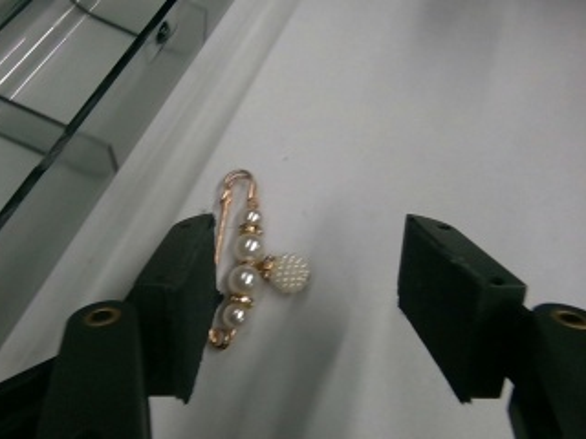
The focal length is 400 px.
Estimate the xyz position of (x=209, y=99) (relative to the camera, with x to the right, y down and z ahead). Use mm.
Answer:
(-31, -44, 144)

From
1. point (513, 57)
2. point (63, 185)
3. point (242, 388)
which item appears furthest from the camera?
point (513, 57)

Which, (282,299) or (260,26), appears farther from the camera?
(260,26)

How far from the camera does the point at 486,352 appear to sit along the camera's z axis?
2.84 inches

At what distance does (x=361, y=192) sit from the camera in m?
0.144

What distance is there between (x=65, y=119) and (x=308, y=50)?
0.098m

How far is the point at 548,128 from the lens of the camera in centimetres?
18.0

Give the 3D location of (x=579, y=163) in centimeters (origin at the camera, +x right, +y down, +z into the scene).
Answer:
(12.3, -2.4, 17.6)

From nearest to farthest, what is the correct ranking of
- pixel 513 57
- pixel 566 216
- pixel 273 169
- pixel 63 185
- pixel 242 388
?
pixel 63 185
pixel 242 388
pixel 273 169
pixel 566 216
pixel 513 57

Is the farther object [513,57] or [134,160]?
[513,57]

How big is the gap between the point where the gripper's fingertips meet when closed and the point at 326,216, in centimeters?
2.6

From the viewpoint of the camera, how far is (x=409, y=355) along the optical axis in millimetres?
125

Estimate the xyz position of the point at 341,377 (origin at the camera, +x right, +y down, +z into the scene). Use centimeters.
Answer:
(1.4, 4.7, 11.8)

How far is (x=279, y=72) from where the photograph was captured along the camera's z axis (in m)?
0.157

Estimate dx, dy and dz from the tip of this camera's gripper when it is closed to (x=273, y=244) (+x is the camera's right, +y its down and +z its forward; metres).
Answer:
(-0.011, 0.002, 0.016)

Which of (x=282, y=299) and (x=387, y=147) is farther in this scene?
(x=387, y=147)

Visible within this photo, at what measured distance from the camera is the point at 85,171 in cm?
9.8

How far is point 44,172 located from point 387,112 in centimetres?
12.6

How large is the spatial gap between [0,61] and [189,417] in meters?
0.133

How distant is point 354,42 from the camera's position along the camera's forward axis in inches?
6.80

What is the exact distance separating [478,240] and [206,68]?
0.395ft

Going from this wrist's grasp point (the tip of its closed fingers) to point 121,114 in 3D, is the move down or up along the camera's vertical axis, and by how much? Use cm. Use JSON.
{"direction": "up", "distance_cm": 3.5}

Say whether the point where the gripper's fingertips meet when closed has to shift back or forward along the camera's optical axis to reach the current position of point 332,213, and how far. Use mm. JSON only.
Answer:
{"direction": "forward", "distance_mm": 25}

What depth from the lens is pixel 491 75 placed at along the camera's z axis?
0.185 metres

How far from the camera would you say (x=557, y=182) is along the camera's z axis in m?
0.169

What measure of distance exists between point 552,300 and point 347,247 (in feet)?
0.255
